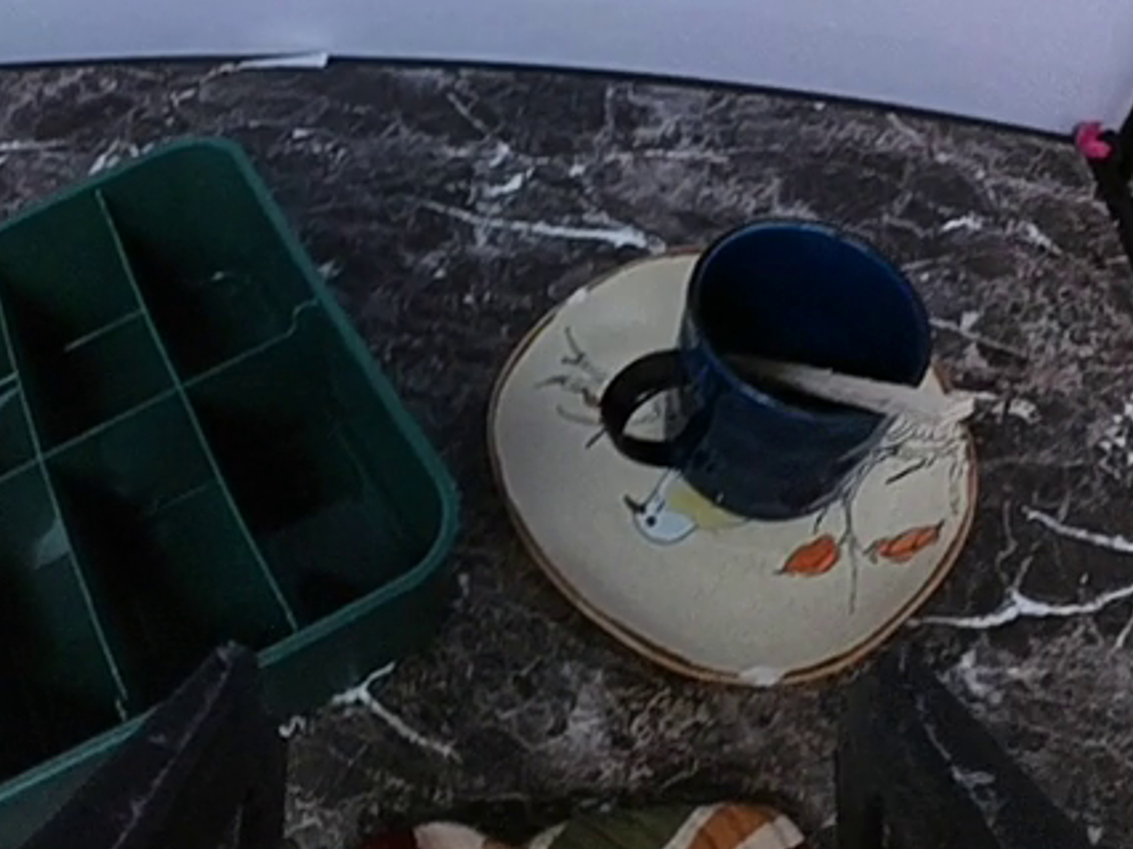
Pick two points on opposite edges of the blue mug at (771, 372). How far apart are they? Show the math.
Real size: about 11.1 cm
Opposite edges: (692, 484), (863, 246)
Size in pixels = sqrt((863 - 692)^2 + (484 - 246)^2) = 293 px
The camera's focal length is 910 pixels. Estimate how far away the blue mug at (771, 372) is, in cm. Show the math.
Depth = focal length * real size / size in pixels = 910 * 11.1 / 293 = 34.5 cm
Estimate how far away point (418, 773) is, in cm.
30.5
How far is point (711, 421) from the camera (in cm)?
31.0
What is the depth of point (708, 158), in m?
0.50
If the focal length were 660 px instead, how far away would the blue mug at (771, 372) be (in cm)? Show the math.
Depth = focal length * real size / size in pixels = 660 * 11.1 / 293 = 25.0 cm
